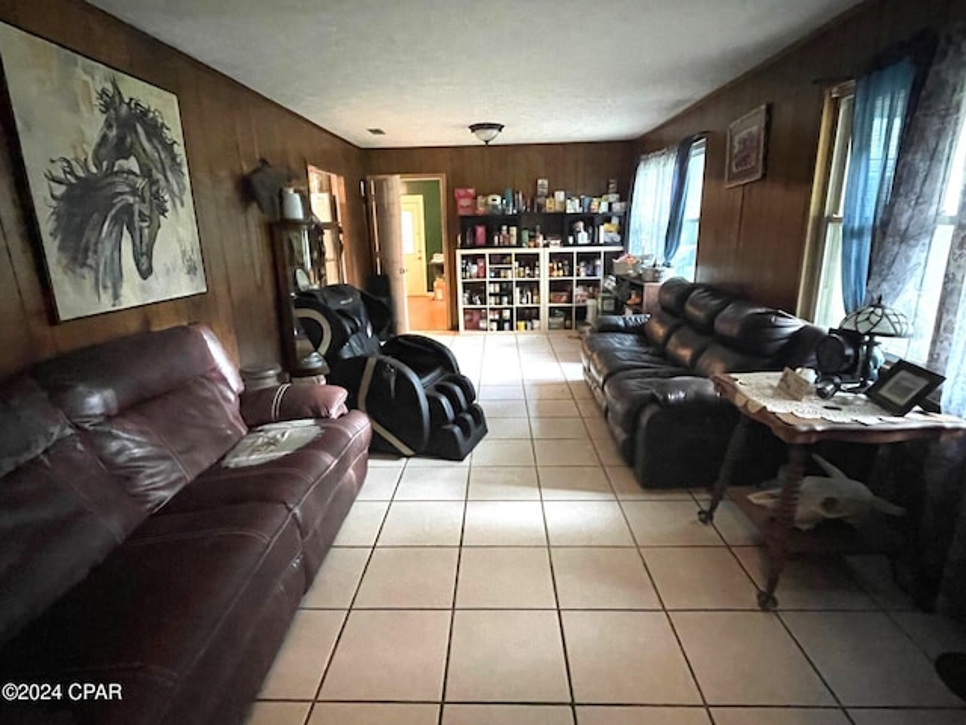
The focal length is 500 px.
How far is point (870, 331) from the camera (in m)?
1.859
